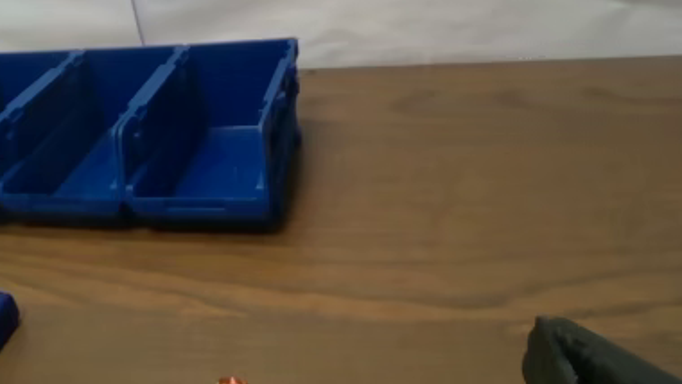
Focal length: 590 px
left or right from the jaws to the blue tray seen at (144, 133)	left
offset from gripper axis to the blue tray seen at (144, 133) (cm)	8 to the left / 11 down
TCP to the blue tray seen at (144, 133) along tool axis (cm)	28
